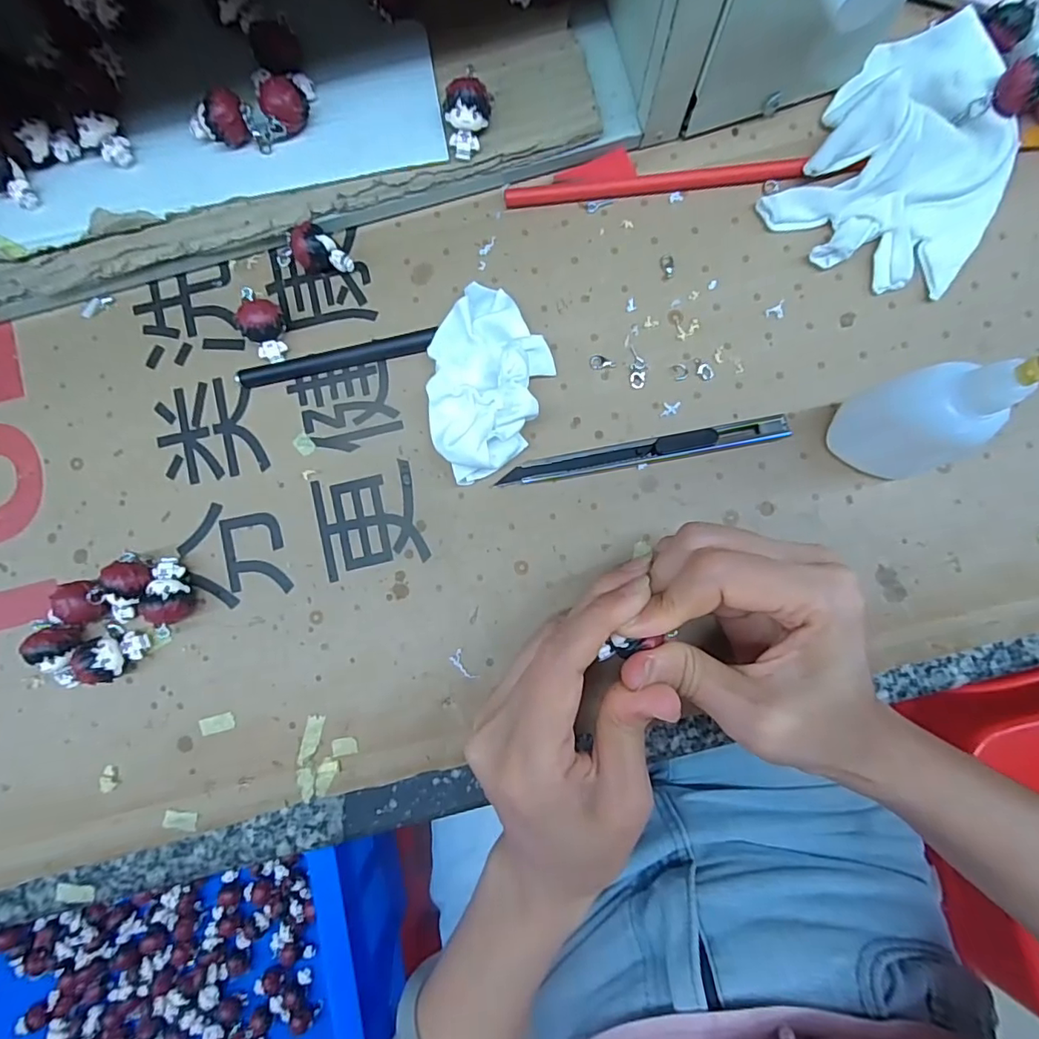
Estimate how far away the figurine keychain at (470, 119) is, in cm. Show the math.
Edge pixels: (468, 68), (468, 161)
True size parallel to the image plane ≈ 4.2 cm
Apparent size = 161 - 68 = 93 px
Focal length ≈ 540 px
Depth = focal length * true size / apparent size = 540 * 4.2 / 93 = 24.4 cm
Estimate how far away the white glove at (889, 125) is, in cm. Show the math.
Edge pixels: (982, 24), (810, 262)
True size parallel to the image plane ≈ 13.5 cm
Apparent size = sqrt((982 - 810)^2 + (262 - 24)^2) = 294 px
Depth = focal length * true size / apparent size = 540 * 13.5 / 294 = 24.8 cm
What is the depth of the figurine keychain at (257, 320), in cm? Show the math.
Edge pixels: (241, 294), (288, 351)
True size parallel to the image plane ≈ 3.5 cm
Apparent size = sqrt((288 - 241)^2 + (351 - 294)^2) = 74 px
Depth = focal length * true size / apparent size = 540 * 3.5 / 74 = 25.5 cm
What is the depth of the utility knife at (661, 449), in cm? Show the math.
Edge pixels: (499, 480), (789, 425)
True size parallel to the image plane ≈ 13.7 cm
Apparent size = sqrt((789 - 499)^2 + (480 - 425)^2) = 295 px
Depth = focal length * true size / apparent size = 540 * 13.7 / 295 = 25.1 cm
